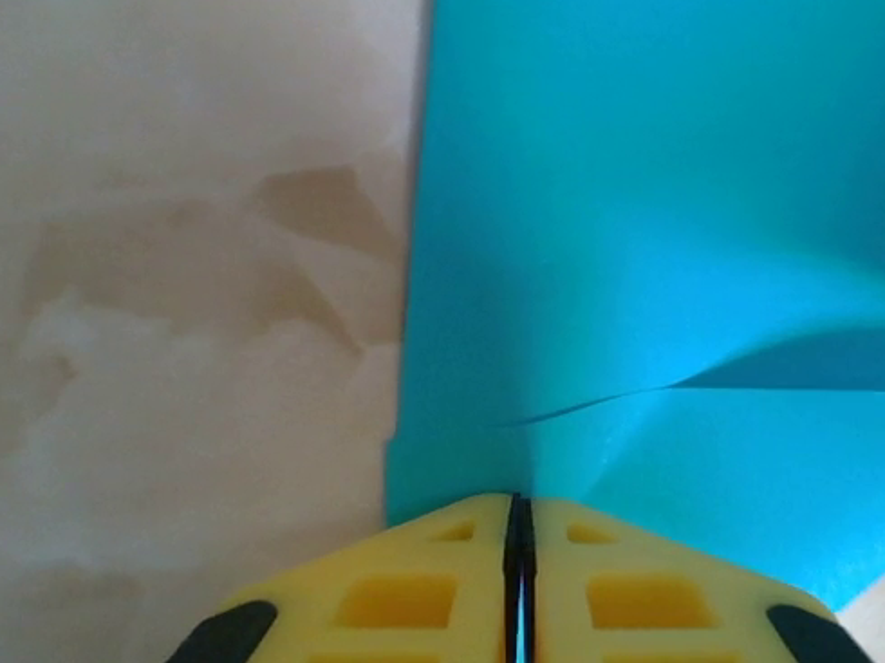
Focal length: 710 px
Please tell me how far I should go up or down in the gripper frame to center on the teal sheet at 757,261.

1.2 inches up

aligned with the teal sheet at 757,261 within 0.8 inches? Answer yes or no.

No

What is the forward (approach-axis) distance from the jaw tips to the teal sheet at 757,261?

0.7 inches

